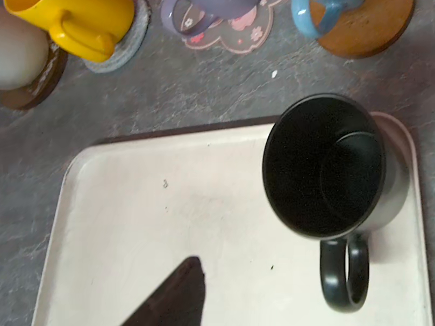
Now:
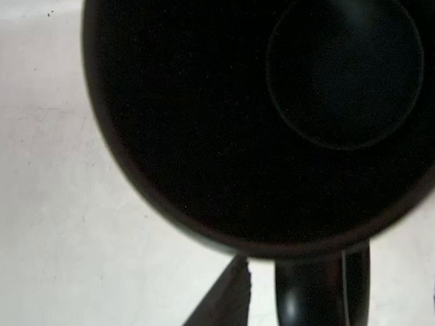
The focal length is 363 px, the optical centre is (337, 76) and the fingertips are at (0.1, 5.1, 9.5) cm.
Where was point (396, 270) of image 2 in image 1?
[387, 298]
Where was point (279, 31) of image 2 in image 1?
[325, 159]
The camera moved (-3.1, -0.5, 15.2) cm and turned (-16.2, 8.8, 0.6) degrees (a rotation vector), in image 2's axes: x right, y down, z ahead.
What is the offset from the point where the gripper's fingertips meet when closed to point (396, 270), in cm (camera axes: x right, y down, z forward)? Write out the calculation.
Same point in image 1: (387, 298)
Lens distortion: small, but non-square pixels can throw off triangulation
Depth ~ 15.4 cm
Right of the camera ~ 2.5 cm
Down from the camera ~ 7.7 cm
Offset = (right, down, depth) - fingertips = (2.5, 7.7, 15.4) - (0.1, 5.1, 9.5) = (2.4, 2.6, 5.9) cm
If I closed now, would that point be between the fingertips? no
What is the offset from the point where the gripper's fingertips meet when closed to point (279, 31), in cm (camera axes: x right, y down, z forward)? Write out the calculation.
Same point in image 1: (325, 159)
Lens distortion: small, but non-square pixels can throw off triangulation
Depth ~ 16.1 cm
Right of the camera = (x - centre x) * depth / focal length = (279 - 337) * 16.1 / 363 = -2.6 cm
Down from the camera = (y - centre y) * depth / focal length = (31 - 76) * 16.1 / 363 = -2.0 cm
Offset = (right, down, depth) - fingertips = (-2.6, -2.0, 16.1) - (0.1, 5.1, 9.5) = (-2.7, -7.1, 6.6) cm
If I closed now, would that point be between the fingertips? no
